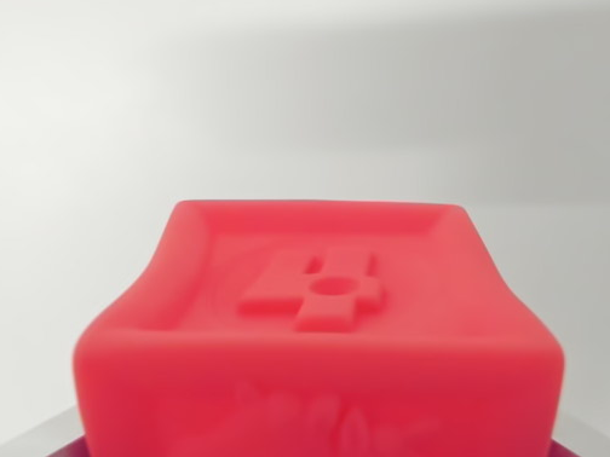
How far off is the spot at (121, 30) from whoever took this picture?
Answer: 218 millimetres
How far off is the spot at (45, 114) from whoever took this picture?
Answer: 229 millimetres
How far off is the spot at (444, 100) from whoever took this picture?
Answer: 221 millimetres
